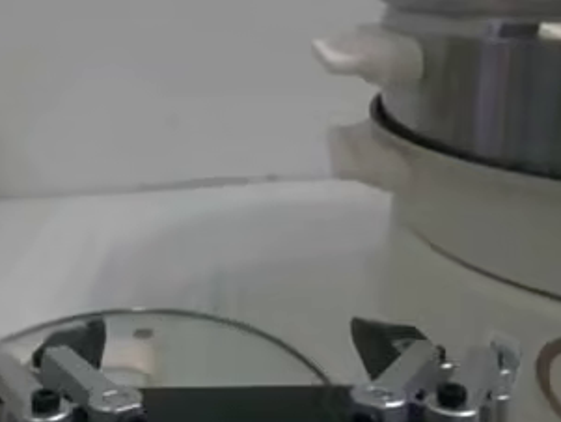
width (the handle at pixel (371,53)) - 5.1 centimeters
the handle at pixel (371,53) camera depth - 30.0 centimeters
